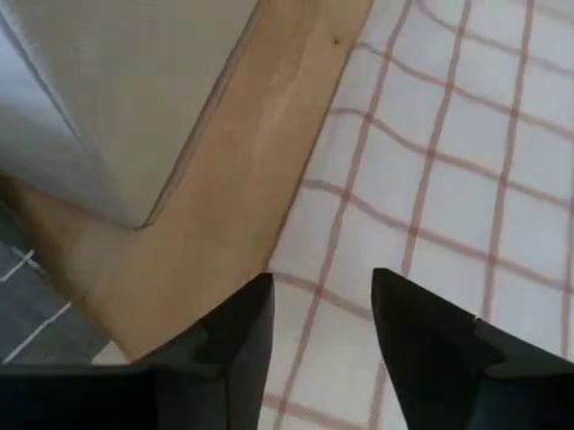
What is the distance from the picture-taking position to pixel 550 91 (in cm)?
31.4

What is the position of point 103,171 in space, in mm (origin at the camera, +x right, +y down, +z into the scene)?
(-79, -19, 168)

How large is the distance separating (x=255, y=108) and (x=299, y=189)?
0.223 feet

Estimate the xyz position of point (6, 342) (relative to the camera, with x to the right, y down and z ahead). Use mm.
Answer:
(-129, 58, 178)

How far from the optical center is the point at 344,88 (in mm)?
289

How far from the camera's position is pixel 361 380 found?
224mm

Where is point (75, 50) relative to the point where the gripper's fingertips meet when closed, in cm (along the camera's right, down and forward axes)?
(-7.6, -7.0, 0.8)

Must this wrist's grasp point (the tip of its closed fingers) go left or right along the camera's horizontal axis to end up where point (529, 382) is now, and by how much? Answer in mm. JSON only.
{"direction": "right", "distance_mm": 18}

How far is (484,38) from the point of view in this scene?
32.4cm

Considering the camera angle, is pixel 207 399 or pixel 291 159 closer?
pixel 207 399

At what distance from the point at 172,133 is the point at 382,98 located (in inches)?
6.20

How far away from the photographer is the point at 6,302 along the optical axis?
18.1 centimetres

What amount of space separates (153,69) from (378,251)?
0.167m

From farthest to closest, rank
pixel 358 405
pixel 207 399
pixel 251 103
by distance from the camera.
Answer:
pixel 251 103 → pixel 358 405 → pixel 207 399

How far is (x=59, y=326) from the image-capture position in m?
0.193

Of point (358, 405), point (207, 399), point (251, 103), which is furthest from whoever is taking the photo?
point (251, 103)

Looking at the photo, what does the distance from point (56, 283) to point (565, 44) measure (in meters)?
0.435

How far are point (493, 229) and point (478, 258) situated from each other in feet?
0.083

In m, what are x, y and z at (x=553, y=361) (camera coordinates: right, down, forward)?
(0.042, 0.023, 0.059)

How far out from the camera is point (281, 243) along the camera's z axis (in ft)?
0.805

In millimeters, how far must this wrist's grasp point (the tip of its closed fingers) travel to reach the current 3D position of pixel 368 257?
146

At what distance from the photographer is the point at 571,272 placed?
263mm

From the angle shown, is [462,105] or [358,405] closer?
[358,405]

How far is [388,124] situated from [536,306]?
16.0cm

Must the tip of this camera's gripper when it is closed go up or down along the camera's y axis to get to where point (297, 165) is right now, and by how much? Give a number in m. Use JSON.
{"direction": "up", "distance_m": 0.054}

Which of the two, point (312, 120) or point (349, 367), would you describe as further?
point (312, 120)

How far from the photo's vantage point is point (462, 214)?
0.267 meters
